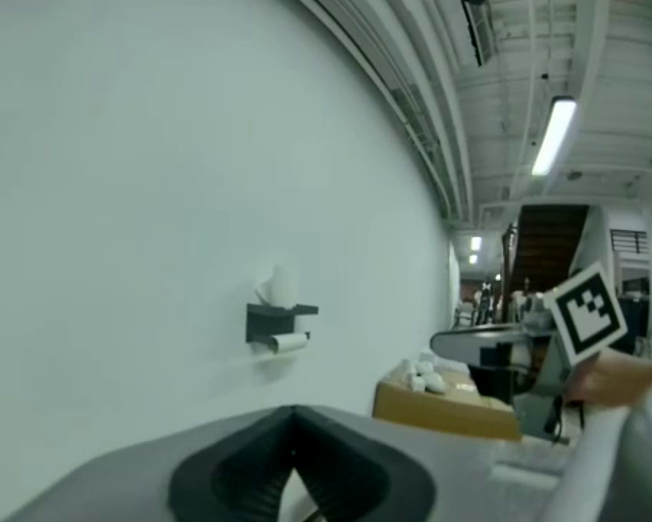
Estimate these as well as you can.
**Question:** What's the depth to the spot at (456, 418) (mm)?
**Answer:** 880

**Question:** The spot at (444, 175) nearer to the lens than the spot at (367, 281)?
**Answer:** No

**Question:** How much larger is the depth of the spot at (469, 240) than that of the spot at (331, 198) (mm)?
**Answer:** 4439

